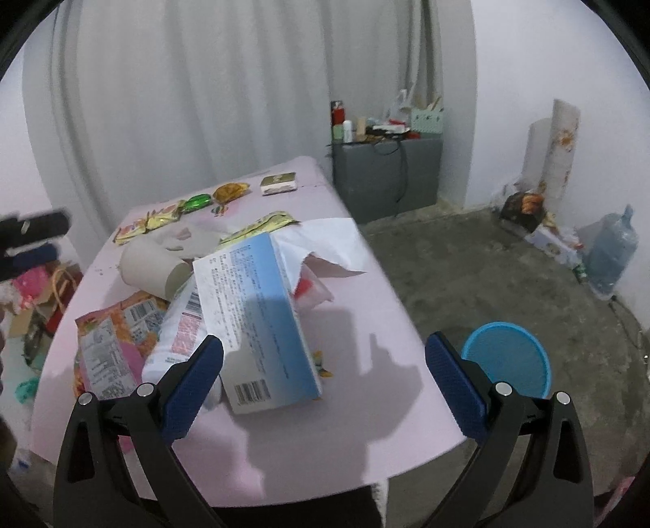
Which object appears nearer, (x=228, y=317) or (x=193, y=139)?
(x=228, y=317)

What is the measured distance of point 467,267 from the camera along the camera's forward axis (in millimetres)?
929

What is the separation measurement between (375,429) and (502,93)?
151.6cm

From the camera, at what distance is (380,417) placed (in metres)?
0.170

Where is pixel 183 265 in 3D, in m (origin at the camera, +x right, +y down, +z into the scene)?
(-0.165, -0.004, 0.263)

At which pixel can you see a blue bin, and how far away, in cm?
(507, 361), 50.2 cm

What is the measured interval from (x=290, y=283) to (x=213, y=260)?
0.214 feet

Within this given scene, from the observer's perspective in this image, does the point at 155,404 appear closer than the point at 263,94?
Yes

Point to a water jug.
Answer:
(609, 252)

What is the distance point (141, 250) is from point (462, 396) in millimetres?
335

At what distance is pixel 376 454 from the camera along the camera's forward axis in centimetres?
14.7

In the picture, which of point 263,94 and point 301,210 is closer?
point 301,210

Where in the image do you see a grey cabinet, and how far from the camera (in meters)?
(386, 174), 1.082 meters

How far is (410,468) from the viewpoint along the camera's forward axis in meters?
0.133

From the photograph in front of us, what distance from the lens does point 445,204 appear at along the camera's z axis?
1319 mm

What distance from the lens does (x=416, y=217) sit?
1.233m

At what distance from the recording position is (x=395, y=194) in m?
1.168

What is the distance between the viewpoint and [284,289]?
17.8 centimetres

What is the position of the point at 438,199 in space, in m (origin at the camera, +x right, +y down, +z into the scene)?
(0.710, -0.424, 1.362)

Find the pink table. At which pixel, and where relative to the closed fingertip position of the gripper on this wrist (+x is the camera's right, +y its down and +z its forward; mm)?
(358, 406), offset (28, 75, 50)

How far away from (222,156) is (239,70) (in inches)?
15.90

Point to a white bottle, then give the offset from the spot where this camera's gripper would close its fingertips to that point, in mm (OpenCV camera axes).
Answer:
(178,325), offset (-115, 8, 41)

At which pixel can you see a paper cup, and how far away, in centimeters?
[150,269], 24.6 centimeters
